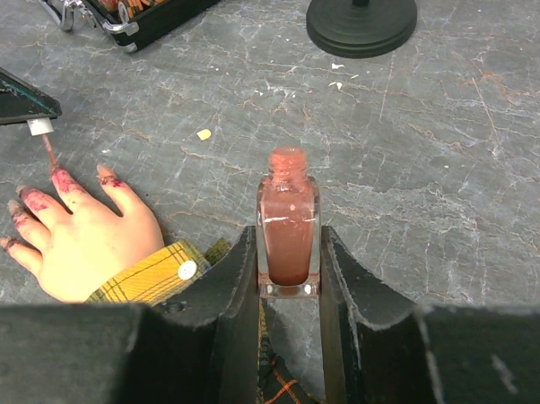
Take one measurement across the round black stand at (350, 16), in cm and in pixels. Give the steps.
True size ≈ 10.8 cm
Edge pixels: (306, 16), (417, 16)
Apparent size = 417 − 306 = 111 px
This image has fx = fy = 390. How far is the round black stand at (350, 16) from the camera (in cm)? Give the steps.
Depth = focal length × true size ÷ apparent size = 390 × 10.8 ÷ 111 = 37.9 cm
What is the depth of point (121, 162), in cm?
34.5
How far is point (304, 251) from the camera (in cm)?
11.9
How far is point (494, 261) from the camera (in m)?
0.260
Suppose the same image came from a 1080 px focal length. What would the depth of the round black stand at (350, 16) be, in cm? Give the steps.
Depth = focal length × true size ÷ apparent size = 1080 × 10.8 ÷ 111 = 105.1 cm
